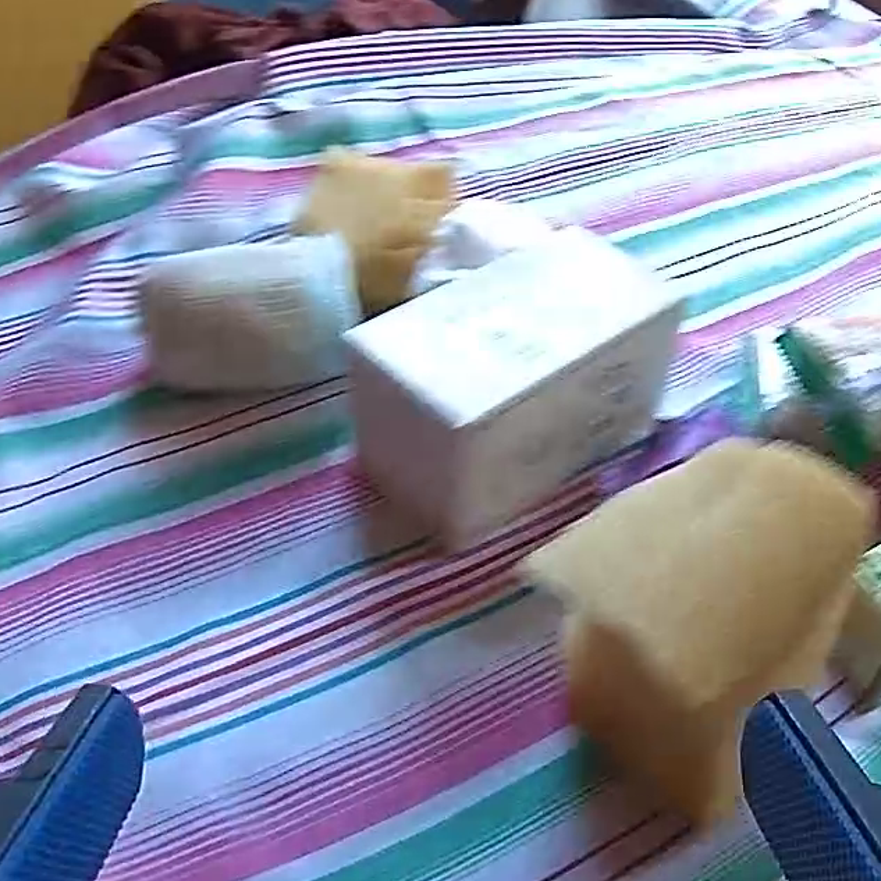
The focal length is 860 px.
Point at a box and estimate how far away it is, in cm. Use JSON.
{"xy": [511, 377], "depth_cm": 22.4}
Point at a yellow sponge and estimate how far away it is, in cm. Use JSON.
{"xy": [704, 590], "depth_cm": 14.7}
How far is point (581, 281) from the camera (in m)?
0.257
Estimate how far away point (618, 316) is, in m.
0.245
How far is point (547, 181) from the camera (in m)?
0.397
